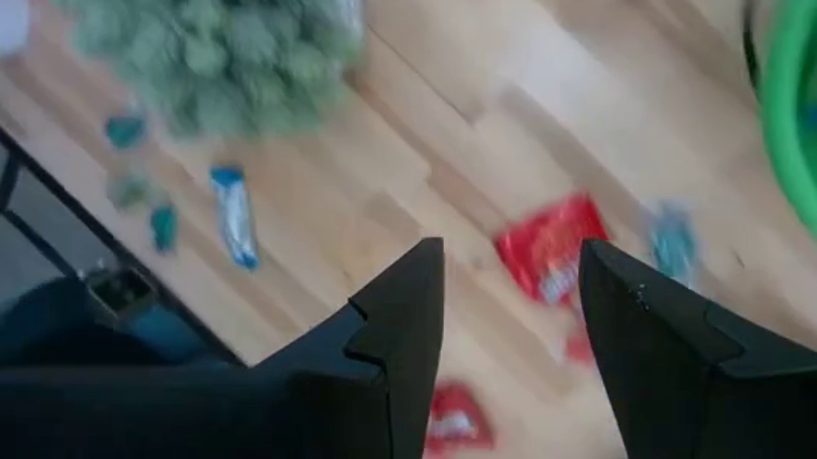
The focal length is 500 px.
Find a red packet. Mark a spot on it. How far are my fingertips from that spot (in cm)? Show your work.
Where the fingertips would meet: at (526, 267), depth ≈ 10.9 cm
Red packet: at (539, 245), depth ≈ 34.5 cm
Forward = object depth − fingertip depth = 34.5 − 10.9 = 23.6 cm
Right of the fingertips ≈ 3.2 cm
Down from the fingertips ≈ 2.5 cm
Distance = √(forward² + right² + down²) = √(23.6² + 3.2² + 2.5²) = 23.9 cm
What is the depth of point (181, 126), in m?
0.269
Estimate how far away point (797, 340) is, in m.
0.316
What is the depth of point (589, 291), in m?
0.098
